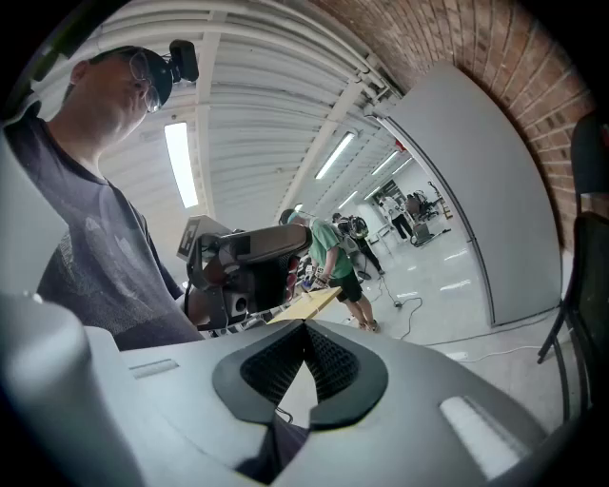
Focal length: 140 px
distance from camera to pixel (255, 146)?
I'd say 1.79 meters.
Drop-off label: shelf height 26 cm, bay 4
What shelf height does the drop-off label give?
26 cm
Now find how far the table near (304, 307) is from pixel (340, 274).
Best guess: 0.43 meters.
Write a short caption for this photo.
Gripper's-eye view of a busy workshop
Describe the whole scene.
A fisheye view looks past a pale gripper with dark, textured fingers into a bright indoor workspace with a white ceiling, long lights and a brick wall. A person in glasses and a dark shirt stands close by on the left, while other people are farther back among equipment. A large grey panel stands on the right, and cables run across the shiny floor.
So which is further, the table near (304, 307) or pixel (245, 289)?
The table near (304, 307) is further away.
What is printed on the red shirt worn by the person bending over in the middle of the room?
That person's shirt is green, not red, and no print can be made out on it.
